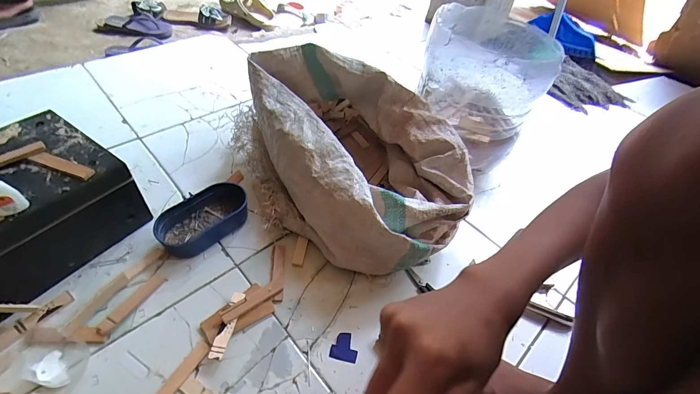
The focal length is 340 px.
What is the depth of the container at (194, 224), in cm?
58.3
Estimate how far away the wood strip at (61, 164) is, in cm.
48.1
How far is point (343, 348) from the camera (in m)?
0.494
